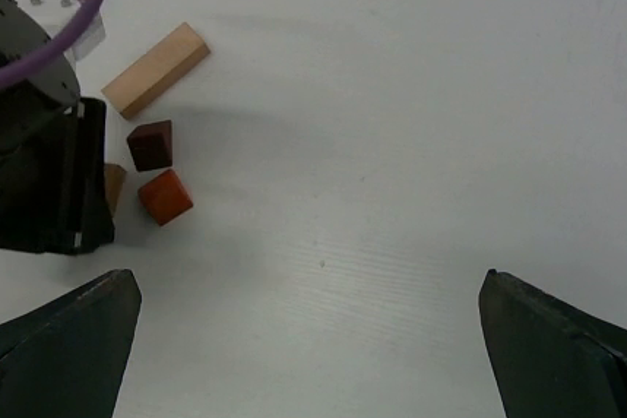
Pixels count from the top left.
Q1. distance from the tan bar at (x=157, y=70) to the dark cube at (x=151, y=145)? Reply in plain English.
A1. I get 6.5 centimetres.

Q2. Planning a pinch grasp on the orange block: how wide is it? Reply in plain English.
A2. Best guess: 3.4 centimetres.

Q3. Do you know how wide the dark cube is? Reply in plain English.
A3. That'd be about 3.4 centimetres.

